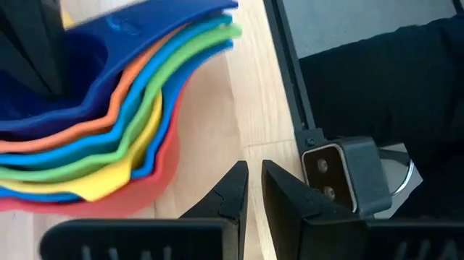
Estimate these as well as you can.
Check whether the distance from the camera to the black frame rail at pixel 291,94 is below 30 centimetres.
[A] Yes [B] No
A
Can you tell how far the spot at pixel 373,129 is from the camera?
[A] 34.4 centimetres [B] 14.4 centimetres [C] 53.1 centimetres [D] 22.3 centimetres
A
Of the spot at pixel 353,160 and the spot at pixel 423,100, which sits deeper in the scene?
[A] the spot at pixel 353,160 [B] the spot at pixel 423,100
B
